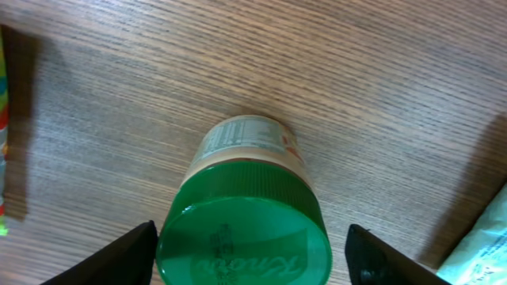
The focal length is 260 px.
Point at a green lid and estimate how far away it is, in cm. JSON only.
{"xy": [243, 237], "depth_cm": 8.6}
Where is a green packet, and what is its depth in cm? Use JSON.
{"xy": [474, 265], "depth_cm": 17.6}
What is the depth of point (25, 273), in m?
0.227
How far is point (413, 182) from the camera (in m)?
0.175
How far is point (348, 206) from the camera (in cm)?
18.5
